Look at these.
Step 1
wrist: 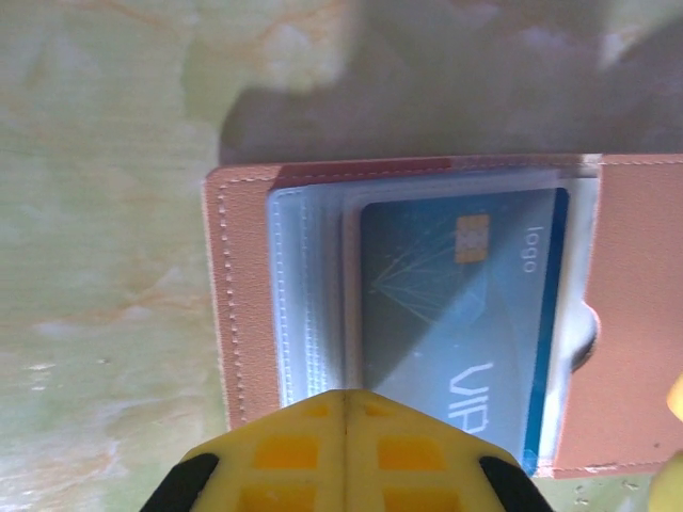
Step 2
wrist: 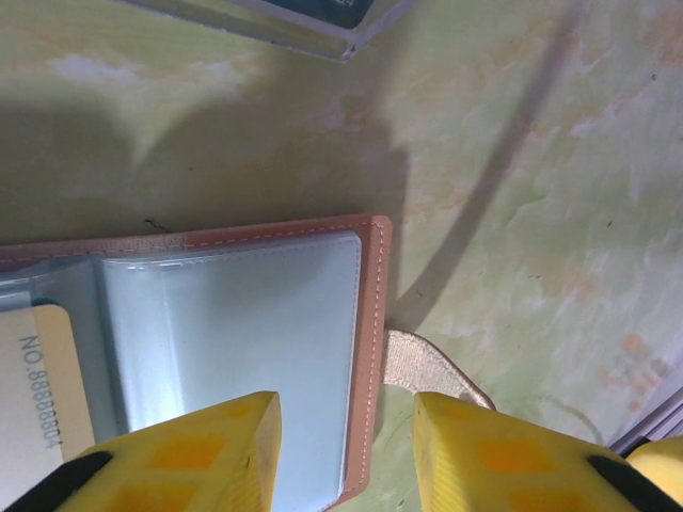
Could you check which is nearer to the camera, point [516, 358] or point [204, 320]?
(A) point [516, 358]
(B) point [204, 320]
B

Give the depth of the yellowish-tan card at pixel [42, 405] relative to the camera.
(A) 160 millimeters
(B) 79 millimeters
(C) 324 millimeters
B

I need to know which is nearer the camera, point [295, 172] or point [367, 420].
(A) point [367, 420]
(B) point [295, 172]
B

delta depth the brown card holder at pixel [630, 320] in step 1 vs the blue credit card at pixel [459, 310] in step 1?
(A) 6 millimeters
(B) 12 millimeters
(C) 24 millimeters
C

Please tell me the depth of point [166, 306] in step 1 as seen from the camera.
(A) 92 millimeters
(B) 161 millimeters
A

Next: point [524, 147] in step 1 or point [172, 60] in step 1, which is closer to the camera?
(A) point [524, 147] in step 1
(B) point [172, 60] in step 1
B

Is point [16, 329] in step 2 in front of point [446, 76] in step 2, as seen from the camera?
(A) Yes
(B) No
A

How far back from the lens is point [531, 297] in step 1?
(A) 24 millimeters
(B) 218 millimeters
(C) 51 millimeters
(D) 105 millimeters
D

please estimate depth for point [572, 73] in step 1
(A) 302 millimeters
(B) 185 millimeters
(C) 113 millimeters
C

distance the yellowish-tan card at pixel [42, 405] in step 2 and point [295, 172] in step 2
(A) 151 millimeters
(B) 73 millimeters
B

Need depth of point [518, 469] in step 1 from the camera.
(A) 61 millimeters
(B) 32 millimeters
A

